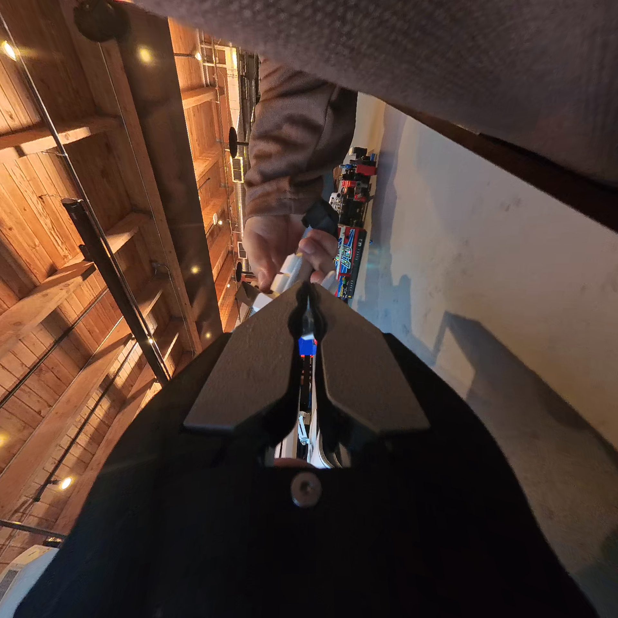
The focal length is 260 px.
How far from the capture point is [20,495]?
97.63 inches

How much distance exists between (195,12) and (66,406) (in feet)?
14.199

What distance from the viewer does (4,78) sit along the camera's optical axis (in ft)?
7.490

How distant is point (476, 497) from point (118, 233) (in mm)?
4598

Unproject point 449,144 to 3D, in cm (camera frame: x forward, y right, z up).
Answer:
(15.5, 8.4, 9.8)

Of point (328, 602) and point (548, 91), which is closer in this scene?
point (328, 602)

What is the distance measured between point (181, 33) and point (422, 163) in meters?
7.281

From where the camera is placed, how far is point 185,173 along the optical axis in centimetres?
391.1

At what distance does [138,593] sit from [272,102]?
0.312m

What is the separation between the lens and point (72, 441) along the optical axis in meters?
3.374

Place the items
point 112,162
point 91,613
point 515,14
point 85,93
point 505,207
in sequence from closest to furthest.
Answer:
1. point 91,613
2. point 515,14
3. point 505,207
4. point 85,93
5. point 112,162

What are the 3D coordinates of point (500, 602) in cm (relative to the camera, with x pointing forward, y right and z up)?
(3.8, 2.8, -4.3)

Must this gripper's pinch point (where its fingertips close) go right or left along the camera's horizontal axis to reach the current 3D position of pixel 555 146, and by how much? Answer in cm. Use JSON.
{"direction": "right", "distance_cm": 8.1}

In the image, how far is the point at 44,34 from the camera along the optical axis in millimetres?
2537

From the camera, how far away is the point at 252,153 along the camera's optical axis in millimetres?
271

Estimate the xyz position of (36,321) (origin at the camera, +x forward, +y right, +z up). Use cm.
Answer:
(248.2, -260.8, -11.9)

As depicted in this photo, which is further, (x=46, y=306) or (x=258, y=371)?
(x=46, y=306)

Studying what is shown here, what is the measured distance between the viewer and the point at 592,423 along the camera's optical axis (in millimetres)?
69

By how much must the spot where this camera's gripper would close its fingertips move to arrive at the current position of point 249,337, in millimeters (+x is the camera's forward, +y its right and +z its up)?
(-60, -21, -25)

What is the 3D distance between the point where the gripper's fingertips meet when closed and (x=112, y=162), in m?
4.870

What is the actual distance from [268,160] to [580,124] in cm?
24.1

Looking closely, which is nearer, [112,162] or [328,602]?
[328,602]

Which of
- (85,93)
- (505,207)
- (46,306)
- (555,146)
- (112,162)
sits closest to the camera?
(555,146)

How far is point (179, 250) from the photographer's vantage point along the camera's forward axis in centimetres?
478.5

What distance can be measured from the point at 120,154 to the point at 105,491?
4926 millimetres

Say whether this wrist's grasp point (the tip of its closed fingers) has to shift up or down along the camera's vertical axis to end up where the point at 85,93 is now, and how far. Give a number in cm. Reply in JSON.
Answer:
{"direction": "up", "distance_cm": 254.3}

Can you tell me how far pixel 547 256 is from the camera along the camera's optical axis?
8.7 cm
